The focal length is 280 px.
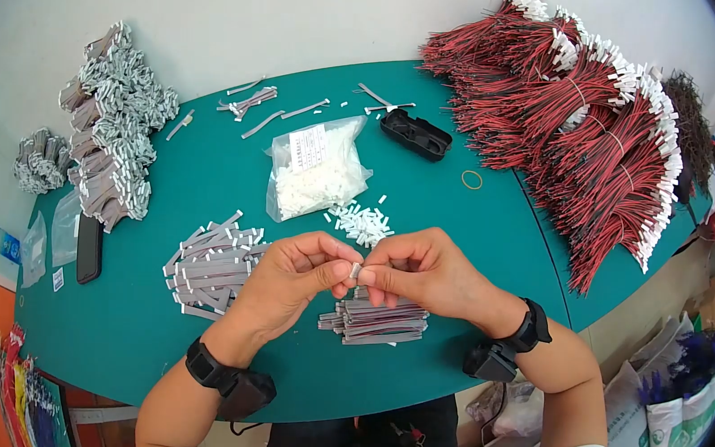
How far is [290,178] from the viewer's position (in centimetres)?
33.7

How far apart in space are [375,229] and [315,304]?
116 millimetres

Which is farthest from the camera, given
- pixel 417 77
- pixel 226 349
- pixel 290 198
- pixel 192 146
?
pixel 417 77

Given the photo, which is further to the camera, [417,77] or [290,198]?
[417,77]

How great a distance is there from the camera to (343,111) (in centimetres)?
44.3

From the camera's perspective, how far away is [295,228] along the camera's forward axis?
0.346 meters

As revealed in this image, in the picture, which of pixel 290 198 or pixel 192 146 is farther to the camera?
pixel 192 146

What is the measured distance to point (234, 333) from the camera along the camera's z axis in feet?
0.685

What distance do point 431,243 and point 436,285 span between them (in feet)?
0.113

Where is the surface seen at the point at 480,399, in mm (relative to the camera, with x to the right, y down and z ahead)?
(480, 673, 822)

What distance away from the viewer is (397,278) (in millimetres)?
218

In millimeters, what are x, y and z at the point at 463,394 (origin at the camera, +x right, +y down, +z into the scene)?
(442, 695, 905)

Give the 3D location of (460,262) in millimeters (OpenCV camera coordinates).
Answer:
(84, 32, 214)

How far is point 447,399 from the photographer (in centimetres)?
42.4

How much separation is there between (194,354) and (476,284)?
25.9cm

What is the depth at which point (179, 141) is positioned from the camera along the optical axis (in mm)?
425

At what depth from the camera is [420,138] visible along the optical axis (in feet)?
1.271

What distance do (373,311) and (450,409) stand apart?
0.336 metres

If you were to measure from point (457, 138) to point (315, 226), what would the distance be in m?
0.264

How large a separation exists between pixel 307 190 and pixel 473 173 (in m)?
0.242

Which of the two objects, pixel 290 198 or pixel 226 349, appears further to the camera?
pixel 290 198

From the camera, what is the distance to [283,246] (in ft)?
0.782

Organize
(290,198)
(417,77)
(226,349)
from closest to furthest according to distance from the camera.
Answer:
1. (226,349)
2. (290,198)
3. (417,77)
